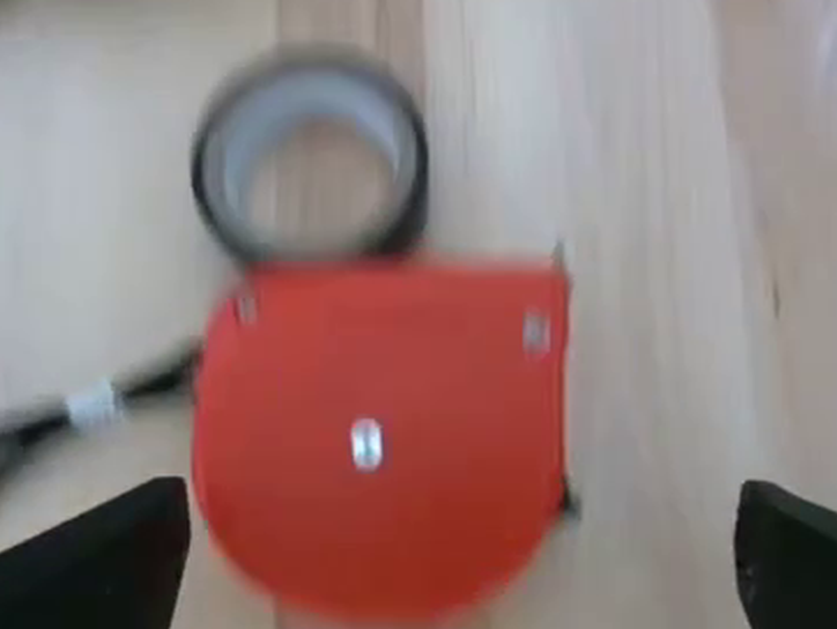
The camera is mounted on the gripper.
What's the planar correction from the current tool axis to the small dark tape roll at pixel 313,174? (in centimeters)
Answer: left 3cm, then up 4cm
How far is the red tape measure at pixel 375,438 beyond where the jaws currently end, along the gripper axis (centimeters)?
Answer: 1cm
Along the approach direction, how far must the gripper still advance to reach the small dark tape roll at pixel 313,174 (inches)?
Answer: 2in
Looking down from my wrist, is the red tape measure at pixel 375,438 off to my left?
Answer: yes
